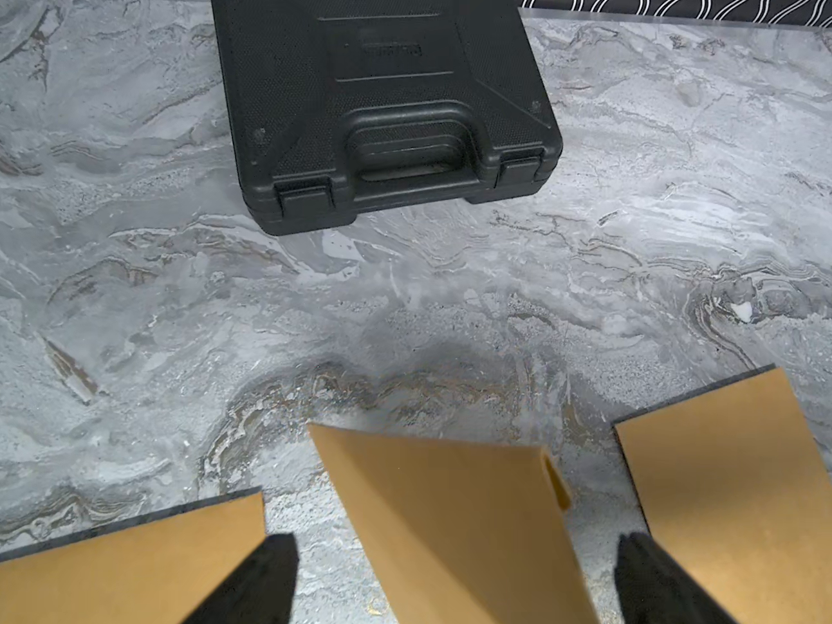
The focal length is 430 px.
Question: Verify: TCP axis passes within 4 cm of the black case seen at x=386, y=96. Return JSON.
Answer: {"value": false}

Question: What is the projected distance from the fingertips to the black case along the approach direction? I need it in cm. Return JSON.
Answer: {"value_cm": 26.8}

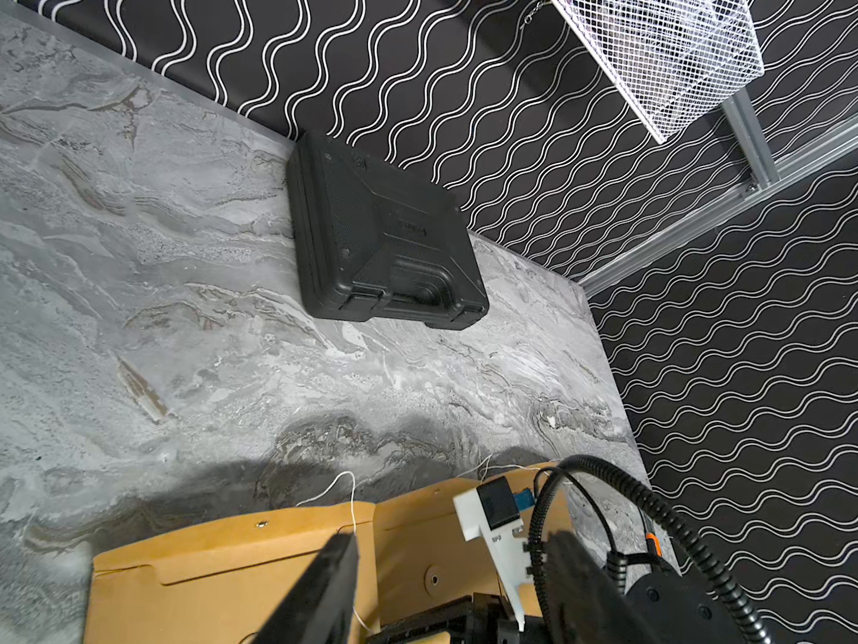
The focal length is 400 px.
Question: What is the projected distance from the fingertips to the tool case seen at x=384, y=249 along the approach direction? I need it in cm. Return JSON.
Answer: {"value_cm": 34.6}

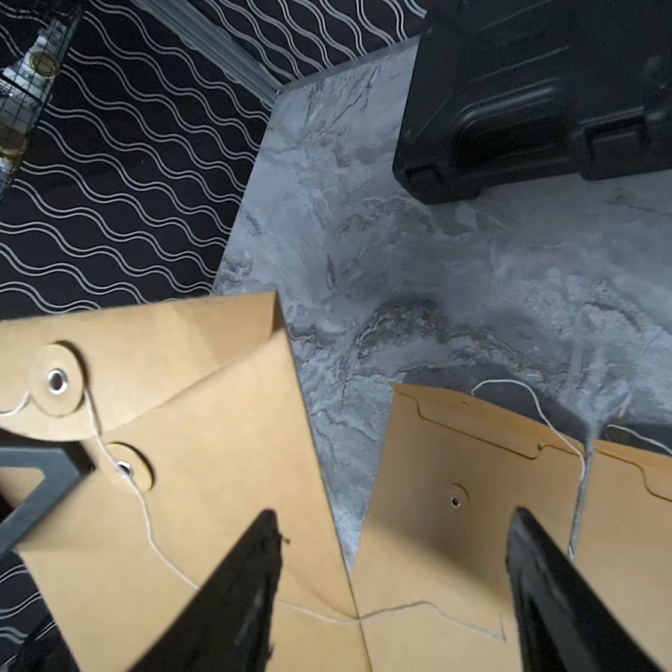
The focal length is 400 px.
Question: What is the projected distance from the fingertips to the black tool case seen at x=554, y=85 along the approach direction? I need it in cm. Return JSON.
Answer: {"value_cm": 27.3}

